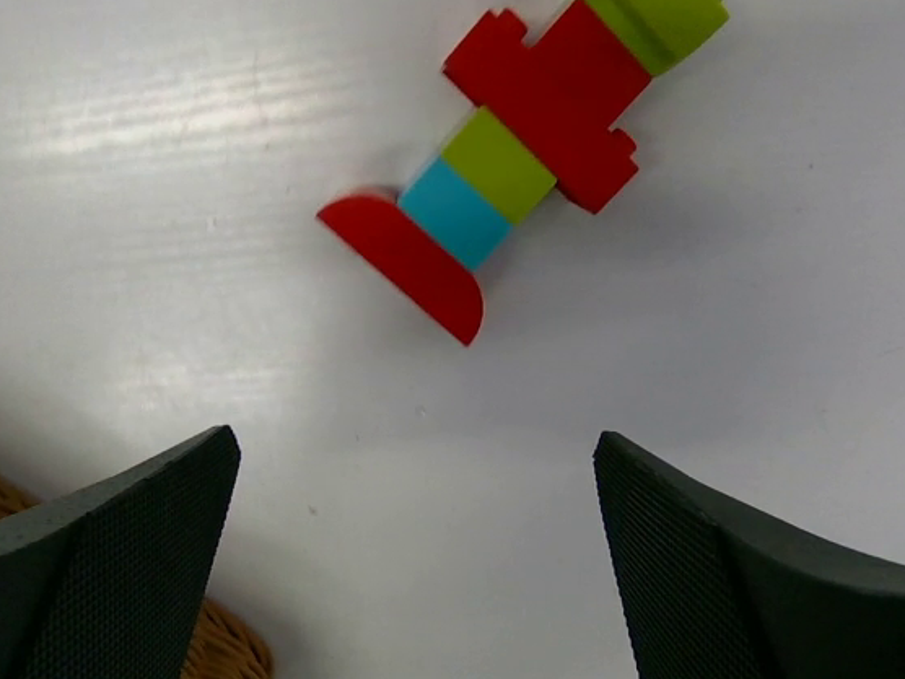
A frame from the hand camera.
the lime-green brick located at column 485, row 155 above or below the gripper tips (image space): above
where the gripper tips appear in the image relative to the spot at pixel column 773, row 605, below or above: above
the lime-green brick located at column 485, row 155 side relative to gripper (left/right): right
